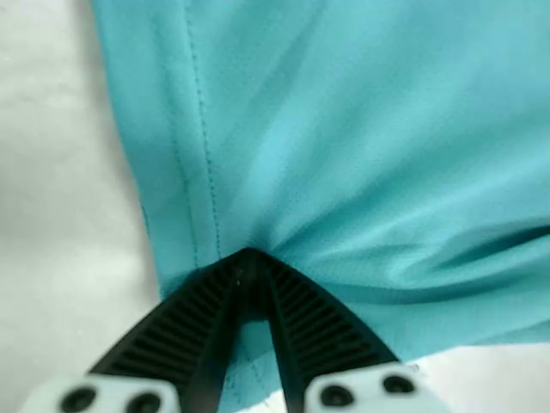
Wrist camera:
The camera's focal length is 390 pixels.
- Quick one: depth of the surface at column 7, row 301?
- Approximately 12.4 centimeters
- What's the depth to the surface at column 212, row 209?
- Approximately 11.3 centimeters
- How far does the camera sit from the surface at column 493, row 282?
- Approximately 13.9 centimeters
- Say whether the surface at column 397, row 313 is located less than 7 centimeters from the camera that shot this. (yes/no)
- No
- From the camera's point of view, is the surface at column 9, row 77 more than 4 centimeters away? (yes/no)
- Yes
